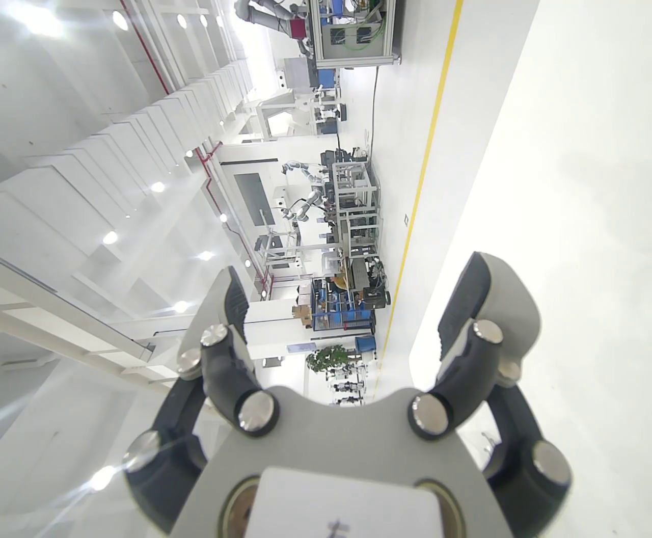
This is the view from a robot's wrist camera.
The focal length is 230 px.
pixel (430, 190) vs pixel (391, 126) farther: Pixel (391, 126)
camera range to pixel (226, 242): 6.68 meters
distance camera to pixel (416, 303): 2.69 meters
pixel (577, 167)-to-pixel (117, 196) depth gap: 3.41 meters
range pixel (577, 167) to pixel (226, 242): 7.48 meters
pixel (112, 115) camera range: 3.97 meters
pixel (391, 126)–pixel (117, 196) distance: 4.37 meters
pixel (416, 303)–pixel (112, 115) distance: 5.91 meters
